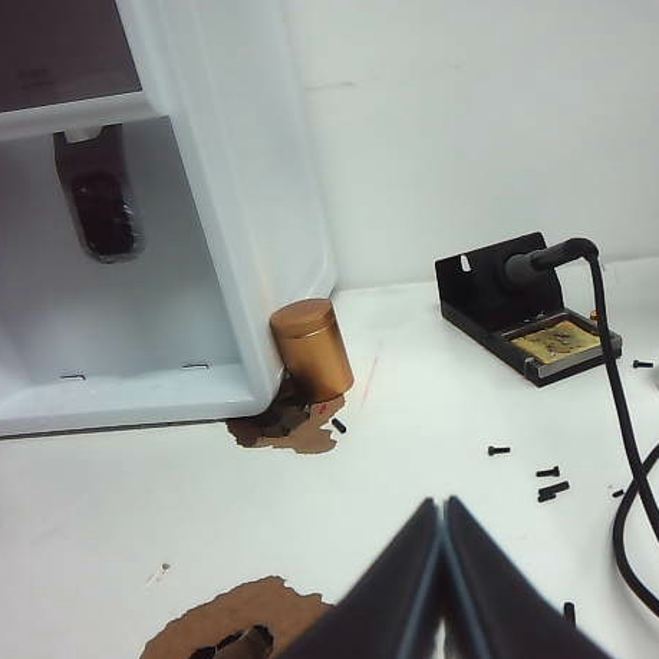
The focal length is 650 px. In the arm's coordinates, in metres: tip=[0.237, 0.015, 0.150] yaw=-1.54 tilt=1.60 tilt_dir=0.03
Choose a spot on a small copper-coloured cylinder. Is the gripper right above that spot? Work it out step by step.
Small copper-coloured cylinder: pixel (313, 349)
Where the gripper would land: below the image
Gap right in the image ≈ -0.100 m
Gap up in the image ≈ 0.340 m
Image right, in the arm's axes = (cos(yaw), sin(yaw)) = (cos(-1.54), sin(-1.54)) = (0.031, -1.000)
Image up, in the arm's axes = (-sin(yaw), cos(yaw)) = (1.000, 0.031)
Move = gap right × image right + gap up × image up = -0.100 × (0.031, -1.000) + 0.340 × (1.000, 0.031) = (0.337, 0.111) m
New position = tip + move = (0.237, 0.015) + (0.337, 0.111) = (0.574, 0.126) m
Length of the move = √(0.337² + 0.111²) = 0.355 m
Lined up (within 0.02 m)? 0.355 ≥ 0.02, so no
